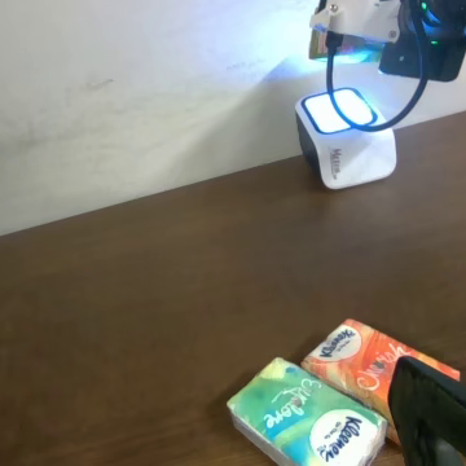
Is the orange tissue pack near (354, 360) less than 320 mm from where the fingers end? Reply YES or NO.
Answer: YES
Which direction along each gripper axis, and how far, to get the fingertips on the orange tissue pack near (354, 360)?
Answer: right by 107 mm / down by 115 mm / forward by 131 mm
